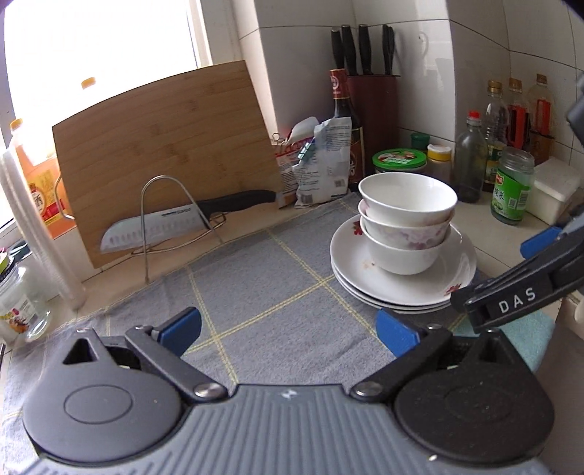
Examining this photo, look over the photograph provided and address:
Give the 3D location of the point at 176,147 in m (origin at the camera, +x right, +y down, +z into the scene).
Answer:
(-0.176, -0.153, 0.381)

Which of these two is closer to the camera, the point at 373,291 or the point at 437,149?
the point at 373,291

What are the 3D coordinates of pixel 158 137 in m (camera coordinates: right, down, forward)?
(-0.203, -0.169, 0.365)

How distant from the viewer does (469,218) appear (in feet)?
1.321

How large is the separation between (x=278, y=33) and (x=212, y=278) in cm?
47.2

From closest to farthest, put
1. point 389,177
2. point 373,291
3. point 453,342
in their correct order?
point 453,342 → point 373,291 → point 389,177

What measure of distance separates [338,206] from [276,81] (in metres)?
0.278

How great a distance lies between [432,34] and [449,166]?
26.6 centimetres

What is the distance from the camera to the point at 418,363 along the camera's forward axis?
0.071 m

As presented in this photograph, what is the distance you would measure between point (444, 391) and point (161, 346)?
89 millimetres

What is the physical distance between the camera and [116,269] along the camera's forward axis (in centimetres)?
44.4

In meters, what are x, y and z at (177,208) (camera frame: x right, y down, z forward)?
(-0.168, -0.057, 0.386)

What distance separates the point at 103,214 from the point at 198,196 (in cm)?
15.9

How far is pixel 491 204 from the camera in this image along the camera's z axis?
39.5cm

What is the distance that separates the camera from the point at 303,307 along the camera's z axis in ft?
1.032

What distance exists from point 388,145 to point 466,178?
0.596ft

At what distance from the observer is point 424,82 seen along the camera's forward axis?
421mm

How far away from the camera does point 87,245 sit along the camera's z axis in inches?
13.54

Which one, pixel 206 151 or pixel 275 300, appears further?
pixel 206 151

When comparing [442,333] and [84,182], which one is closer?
[442,333]

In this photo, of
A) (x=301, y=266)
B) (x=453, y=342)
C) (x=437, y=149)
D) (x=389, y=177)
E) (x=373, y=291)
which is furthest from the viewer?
(x=437, y=149)

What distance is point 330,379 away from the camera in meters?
0.235

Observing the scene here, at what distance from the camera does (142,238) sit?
1.242 feet
